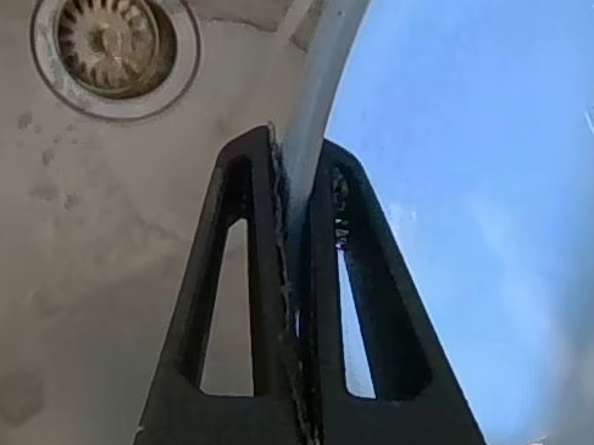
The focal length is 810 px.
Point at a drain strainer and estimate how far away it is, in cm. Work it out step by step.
Location: (115, 32)
Edge pixels: (32, 40), (196, 40)
Apparent span = 196 - 32 = 164 px
Physical span ~ 11.8 cm
Depth = focal length * physical span / apparent span = 810 * 11.8 / 164 = 58.3 cm
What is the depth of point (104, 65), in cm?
56.3
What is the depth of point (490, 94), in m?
0.165
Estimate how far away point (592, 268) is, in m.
0.192
